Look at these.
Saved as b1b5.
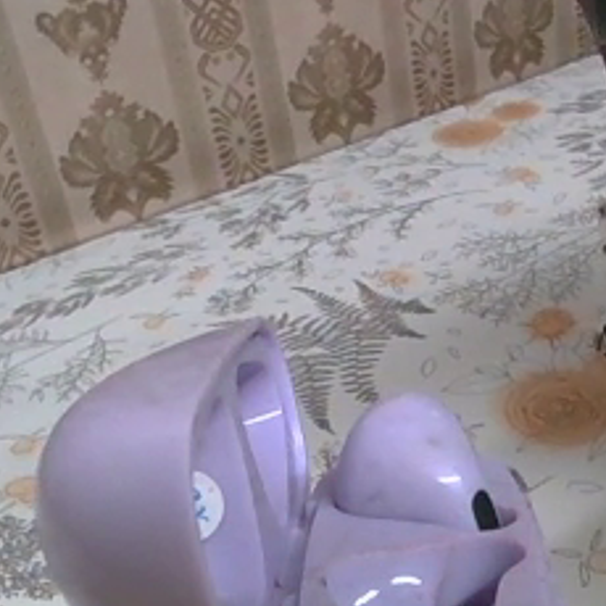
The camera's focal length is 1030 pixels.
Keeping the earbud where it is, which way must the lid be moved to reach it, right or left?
Right
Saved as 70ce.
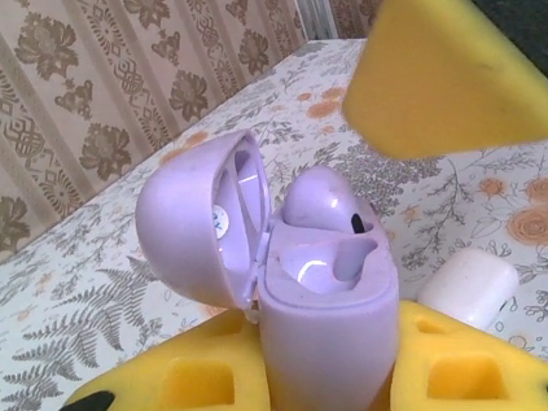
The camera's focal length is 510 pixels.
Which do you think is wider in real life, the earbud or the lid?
The lid
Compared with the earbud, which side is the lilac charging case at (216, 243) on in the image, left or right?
Left
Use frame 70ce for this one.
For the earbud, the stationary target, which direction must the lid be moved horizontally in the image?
Right
